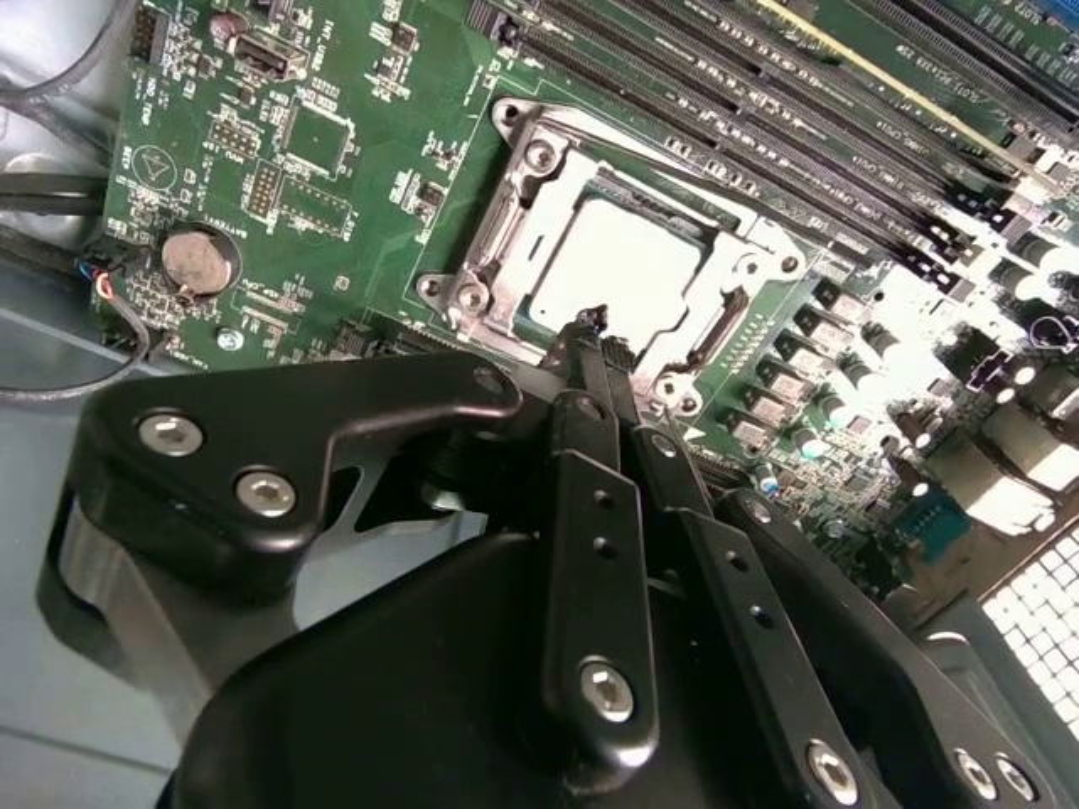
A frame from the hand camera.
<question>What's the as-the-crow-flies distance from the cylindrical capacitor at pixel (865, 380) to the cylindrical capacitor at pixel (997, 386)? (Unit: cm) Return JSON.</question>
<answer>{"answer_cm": 4.3}</answer>
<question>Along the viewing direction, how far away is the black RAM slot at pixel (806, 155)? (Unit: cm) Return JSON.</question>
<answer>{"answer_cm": 18.3}</answer>
